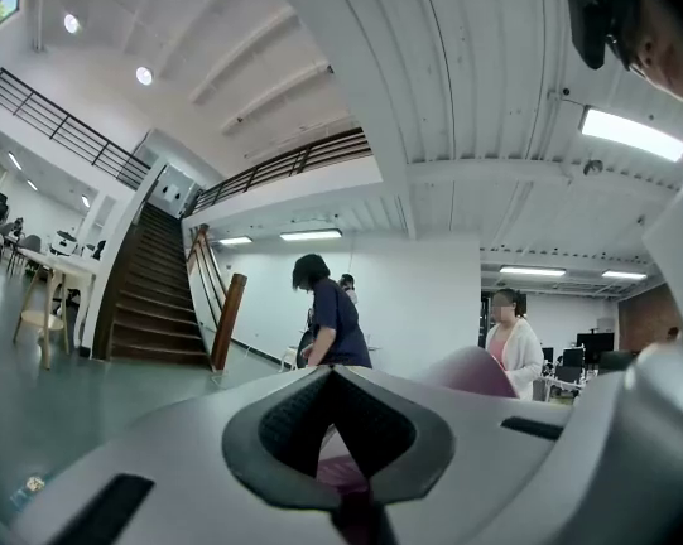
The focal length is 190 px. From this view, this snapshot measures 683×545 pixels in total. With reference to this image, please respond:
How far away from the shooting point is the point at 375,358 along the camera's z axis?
2.535 meters

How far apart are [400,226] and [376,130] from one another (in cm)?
185.2

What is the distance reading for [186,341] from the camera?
6.423 feet

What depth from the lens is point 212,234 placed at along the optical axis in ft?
14.129

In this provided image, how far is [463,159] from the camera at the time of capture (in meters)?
1.541

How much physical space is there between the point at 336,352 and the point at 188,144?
7.398m

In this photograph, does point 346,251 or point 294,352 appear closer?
point 294,352

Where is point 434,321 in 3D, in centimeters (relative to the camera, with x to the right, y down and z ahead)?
(125.6, 65.0, 241.1)

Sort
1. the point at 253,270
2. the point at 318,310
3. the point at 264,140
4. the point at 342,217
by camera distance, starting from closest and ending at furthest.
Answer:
the point at 318,310
the point at 342,217
the point at 253,270
the point at 264,140

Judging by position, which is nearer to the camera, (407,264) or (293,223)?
(407,264)

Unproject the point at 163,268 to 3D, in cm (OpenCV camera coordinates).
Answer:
(-308.6, -7.3, 254.7)

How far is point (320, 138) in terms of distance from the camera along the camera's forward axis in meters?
5.027

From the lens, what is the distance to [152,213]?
3.323 metres

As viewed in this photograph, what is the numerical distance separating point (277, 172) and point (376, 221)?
2.027 metres

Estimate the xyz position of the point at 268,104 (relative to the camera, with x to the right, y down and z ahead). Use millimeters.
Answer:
(-2027, -4886, 4184)

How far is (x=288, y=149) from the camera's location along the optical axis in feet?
18.417

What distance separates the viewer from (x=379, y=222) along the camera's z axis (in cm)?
298.9

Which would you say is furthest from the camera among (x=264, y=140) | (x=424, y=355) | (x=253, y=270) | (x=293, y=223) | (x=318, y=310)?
(x=264, y=140)

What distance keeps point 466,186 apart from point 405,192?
74.7cm

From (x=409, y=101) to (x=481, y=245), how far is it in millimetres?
2696

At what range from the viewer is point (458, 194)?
2.019m

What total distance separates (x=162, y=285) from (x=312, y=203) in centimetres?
266.8

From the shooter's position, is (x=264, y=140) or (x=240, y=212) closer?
(x=240, y=212)
